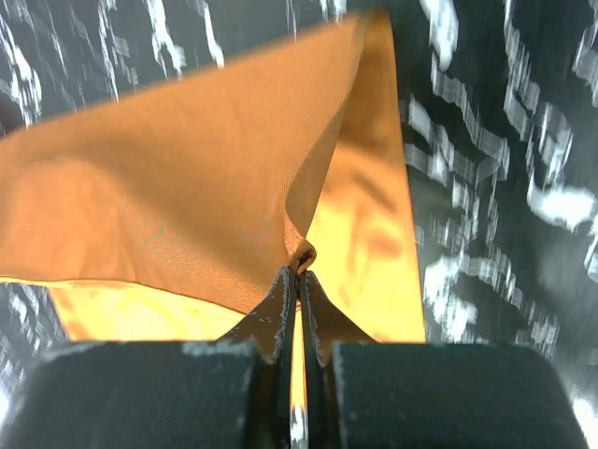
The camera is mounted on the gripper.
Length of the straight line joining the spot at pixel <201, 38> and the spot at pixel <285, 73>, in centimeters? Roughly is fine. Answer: 8
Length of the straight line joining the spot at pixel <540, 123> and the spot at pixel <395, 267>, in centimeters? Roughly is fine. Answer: 12
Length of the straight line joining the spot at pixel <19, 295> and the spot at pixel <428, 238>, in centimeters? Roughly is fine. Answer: 59
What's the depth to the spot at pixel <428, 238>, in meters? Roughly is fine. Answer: 0.24
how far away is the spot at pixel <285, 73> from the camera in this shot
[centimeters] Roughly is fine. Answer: 24
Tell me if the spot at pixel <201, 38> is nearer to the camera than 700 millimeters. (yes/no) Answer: Yes.
